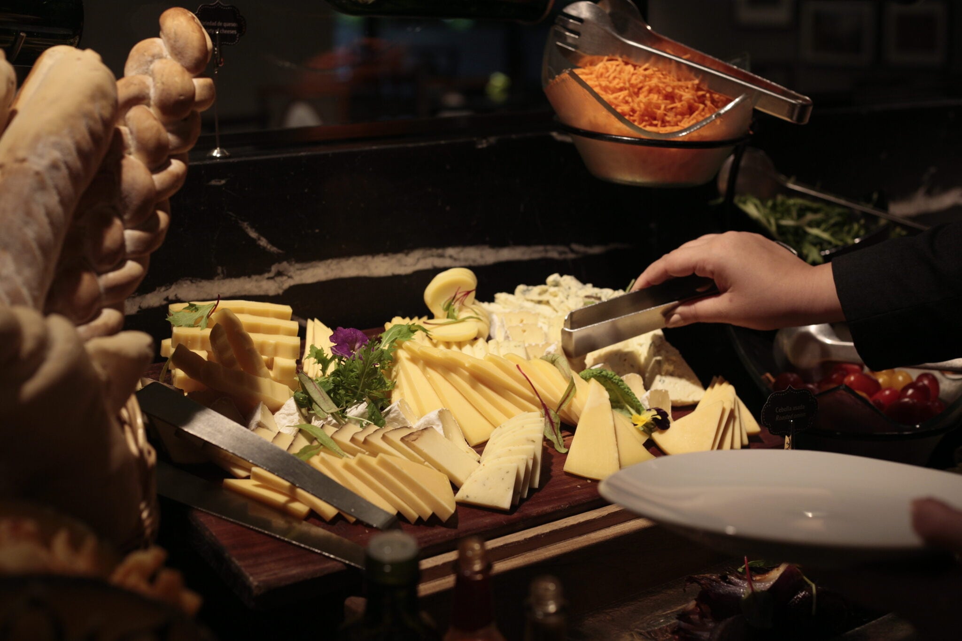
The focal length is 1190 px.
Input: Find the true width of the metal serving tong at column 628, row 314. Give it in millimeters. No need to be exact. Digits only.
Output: 34
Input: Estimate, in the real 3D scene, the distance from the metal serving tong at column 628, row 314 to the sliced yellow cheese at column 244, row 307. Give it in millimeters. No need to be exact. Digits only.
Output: 319
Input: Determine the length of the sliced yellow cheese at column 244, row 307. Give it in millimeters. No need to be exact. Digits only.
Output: 104
